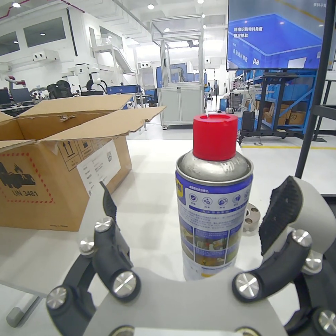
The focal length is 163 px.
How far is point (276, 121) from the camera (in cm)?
259.9
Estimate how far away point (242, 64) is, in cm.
211.9
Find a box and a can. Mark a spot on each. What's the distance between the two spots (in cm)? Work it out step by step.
Box: at (49, 170), depth ≈ 21.5 cm
Can: at (214, 200), depth ≈ 11.5 cm
Difference in the image plane ≈ 20.7 cm
Depth difference = 21.5 - 11.5 = 10.0 cm
Distance = √(difference in the image plane² + depth difference²) = √(20.7² + 10.0²) = 23.0 cm
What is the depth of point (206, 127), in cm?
10.8
